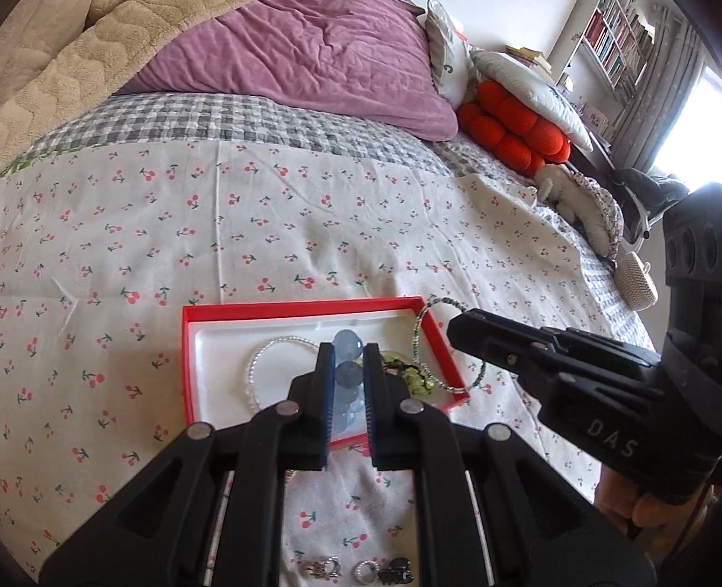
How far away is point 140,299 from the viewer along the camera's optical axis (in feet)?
0.585

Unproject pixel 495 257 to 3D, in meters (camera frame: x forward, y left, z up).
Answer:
(0.415, -0.211, 0.055)

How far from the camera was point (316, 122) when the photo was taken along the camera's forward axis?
407mm

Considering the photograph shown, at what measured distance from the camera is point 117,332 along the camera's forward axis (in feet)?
0.510

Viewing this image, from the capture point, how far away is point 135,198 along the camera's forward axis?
219 mm

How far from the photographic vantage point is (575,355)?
0.378 ft

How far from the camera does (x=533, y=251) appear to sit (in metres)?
0.444

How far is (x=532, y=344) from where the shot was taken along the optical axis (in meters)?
0.105

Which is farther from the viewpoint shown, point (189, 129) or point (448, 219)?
point (448, 219)

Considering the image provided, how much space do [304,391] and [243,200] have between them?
257 millimetres

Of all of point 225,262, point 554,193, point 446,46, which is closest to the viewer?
point 225,262

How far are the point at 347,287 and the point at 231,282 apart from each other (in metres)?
0.110

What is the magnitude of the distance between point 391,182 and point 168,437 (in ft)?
1.273

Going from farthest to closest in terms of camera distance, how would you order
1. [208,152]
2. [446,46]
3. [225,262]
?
[446,46]
[208,152]
[225,262]

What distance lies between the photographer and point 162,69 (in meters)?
0.288

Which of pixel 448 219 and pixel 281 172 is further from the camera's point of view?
pixel 448 219

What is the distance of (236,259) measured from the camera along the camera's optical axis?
0.241 m

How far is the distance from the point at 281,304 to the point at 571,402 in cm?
16.4

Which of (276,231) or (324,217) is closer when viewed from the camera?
(276,231)

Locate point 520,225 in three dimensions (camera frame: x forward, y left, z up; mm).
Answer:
(439, -282, 115)

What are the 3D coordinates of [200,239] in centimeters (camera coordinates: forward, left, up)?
(23.8, 15.1, 5.0)

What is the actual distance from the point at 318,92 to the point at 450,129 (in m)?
0.366

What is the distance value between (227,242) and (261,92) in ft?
1.180
